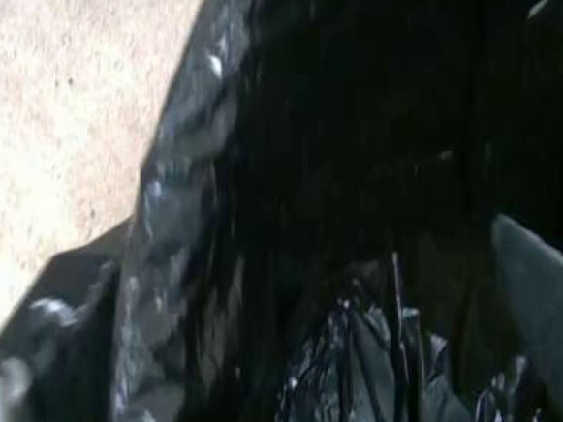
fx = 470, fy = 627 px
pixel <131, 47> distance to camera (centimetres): 36
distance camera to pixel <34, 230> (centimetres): 31
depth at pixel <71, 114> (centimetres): 34
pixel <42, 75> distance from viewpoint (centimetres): 35
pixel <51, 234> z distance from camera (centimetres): 31
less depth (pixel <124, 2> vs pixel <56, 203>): pixel <56, 203>
